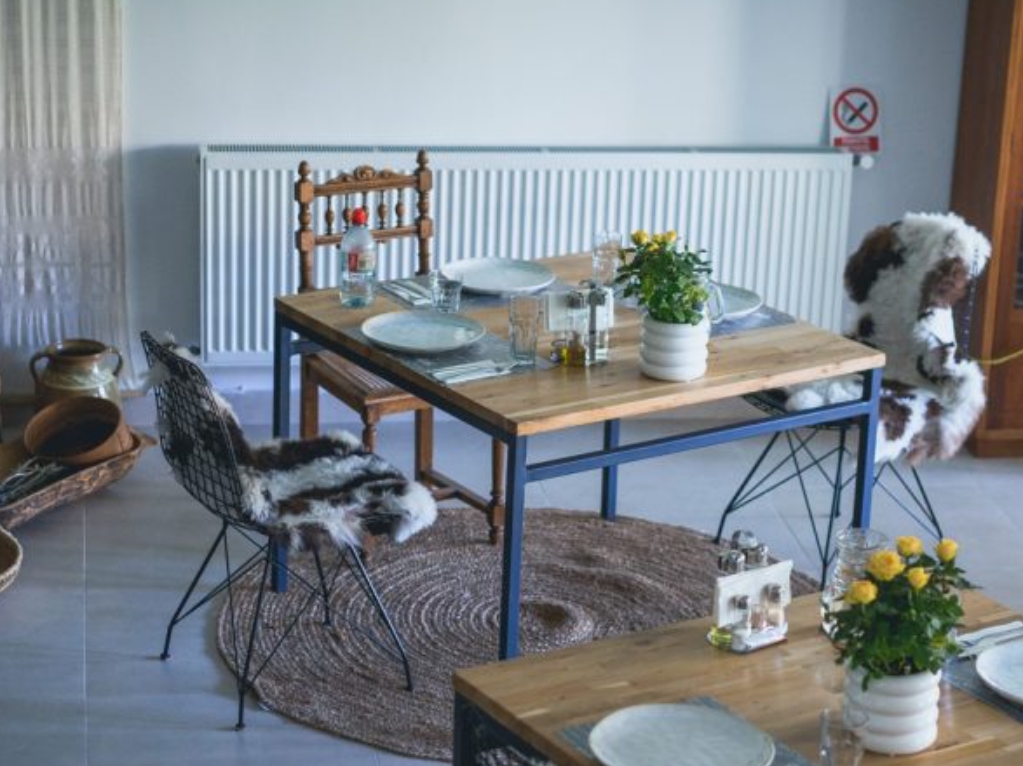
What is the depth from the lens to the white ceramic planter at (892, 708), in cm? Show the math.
Edges: (845, 712), (939, 712)
Actual size across the view: about 12.9 cm
Apparent size = 939 - 845 = 94 px
Focal length: about 1860 px
Distance from the camera = focal length * actual size / apparent size = 1860 * 12.9 / 94 = 255.3 cm
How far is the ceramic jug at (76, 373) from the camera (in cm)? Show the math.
Edges: (28, 371), (123, 371)
Actual size across the view: about 27.8 cm
Apparent size = 123 - 28 = 95 px
Distance from the camera = focal length * actual size / apparent size = 1860 * 27.8 / 95 = 544.3 cm
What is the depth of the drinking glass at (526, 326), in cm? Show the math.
Edges: (526, 294), (526, 367)
Actual size across the view: about 16.0 cm
Apparent size = 367 - 294 = 73 px
Distance from the camera = focal length * actual size / apparent size = 1860 * 16.0 / 73 = 407.7 cm
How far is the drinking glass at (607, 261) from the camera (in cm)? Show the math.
Edges: (609, 230), (603, 285)
Actual size across the view: about 13.5 cm
Apparent size = sqrt((609 - 603)^2 + (285 - 230)^2) = 55 px
Distance from the camera = focal length * actual size / apparent size = 1860 * 13.5 / 55 = 456.5 cm
